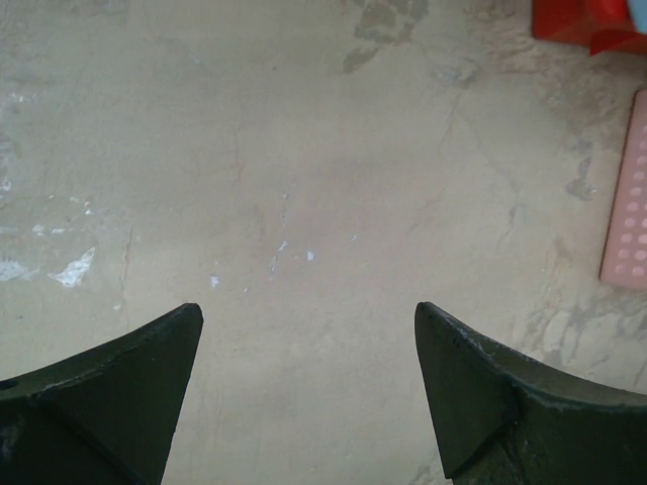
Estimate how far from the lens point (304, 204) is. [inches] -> 11.5 inches
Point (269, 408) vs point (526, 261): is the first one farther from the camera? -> no
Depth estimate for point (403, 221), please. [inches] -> 12.5 inches
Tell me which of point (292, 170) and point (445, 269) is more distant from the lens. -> point (445, 269)
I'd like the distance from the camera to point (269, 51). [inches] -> 10.9 inches
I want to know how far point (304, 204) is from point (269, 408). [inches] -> 6.1 inches
